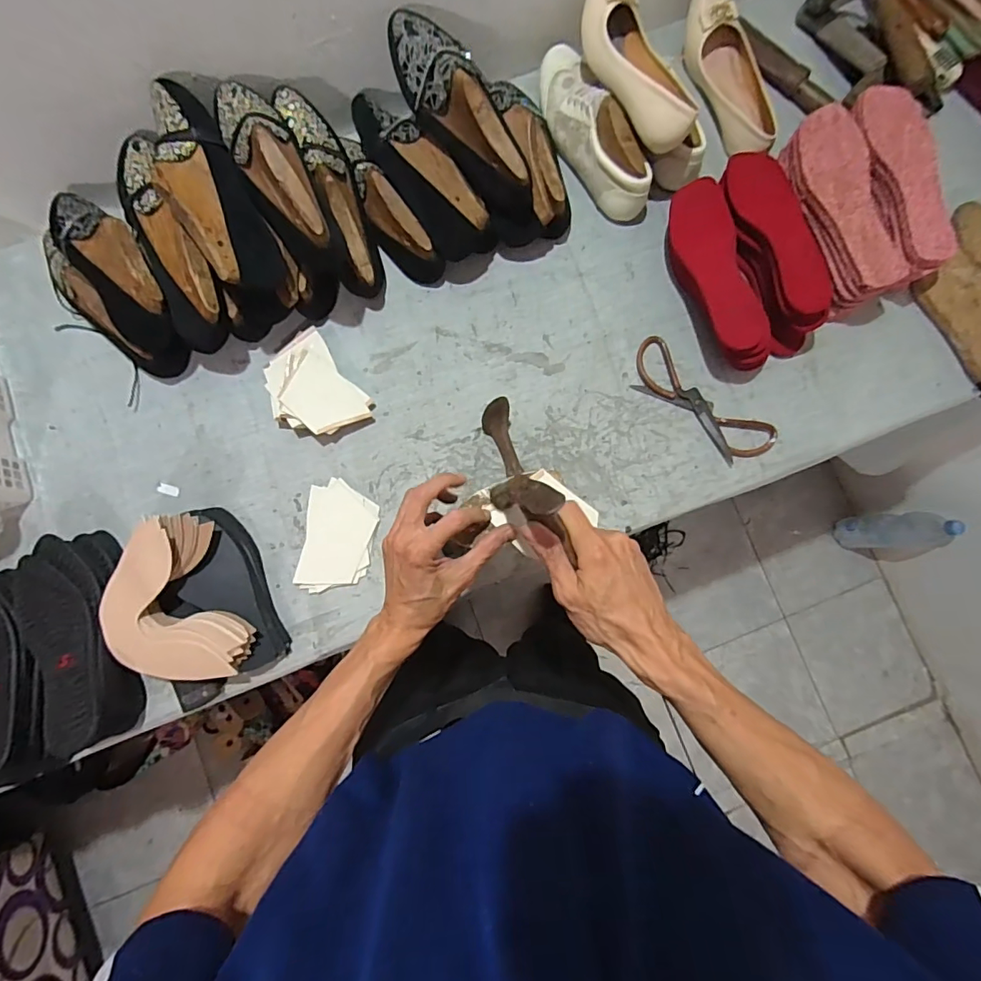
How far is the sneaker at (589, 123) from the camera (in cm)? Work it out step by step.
Edges: (542, 59), (643, 212)
True size across the line of sight ≈ 25.1 cm
Apparent size = √((643 − 542)² + (212 − 59)²) = 183 px
Focal length ≈ 500 px
Depth = focal length × true size ÷ apparent size = 500 × 25.1 ÷ 183 = 68.6 cm
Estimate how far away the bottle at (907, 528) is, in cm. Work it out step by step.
Edges: (833, 531), (965, 529)
True size across the line of sight ≈ 33.1 cm
Apparent size = √((965 − 833)² + (531 − 529)²) = 132 px
Depth = focal length × true size ÷ apparent size = 500 × 33.1 ÷ 132 = 125.4 cm
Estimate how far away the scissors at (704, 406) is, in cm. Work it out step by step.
Edges: (636, 351), (766, 453)
True size across the line of sight ≈ 22.2 cm
Apparent size = √((766 − 636)² + (453 − 351)²) = 165 px
Depth = focal length × true size ÷ apparent size = 500 × 22.2 ÷ 165 = 67.3 cm
